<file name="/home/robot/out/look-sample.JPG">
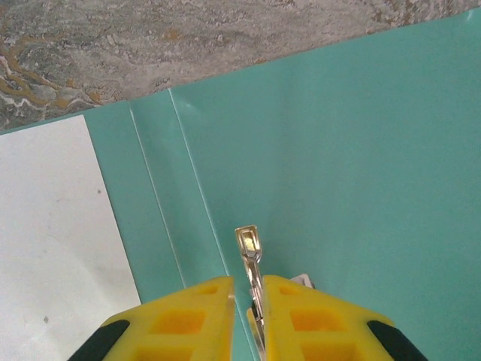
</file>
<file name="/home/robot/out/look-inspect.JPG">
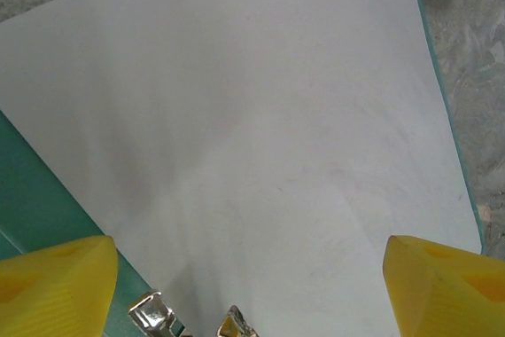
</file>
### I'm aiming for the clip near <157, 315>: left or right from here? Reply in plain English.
For alignment with the clip near <157, 315>, the direction of travel is left.

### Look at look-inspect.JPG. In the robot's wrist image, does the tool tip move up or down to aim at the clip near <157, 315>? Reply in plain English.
Going by the hand-eye camera, the hand must shift toward the clip near <157, 315> down.

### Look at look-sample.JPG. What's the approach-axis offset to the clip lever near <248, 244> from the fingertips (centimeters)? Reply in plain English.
Only counting the approach direction, the clip lever near <248, 244> is forward of the fingertip plane by 4.1 centimeters.

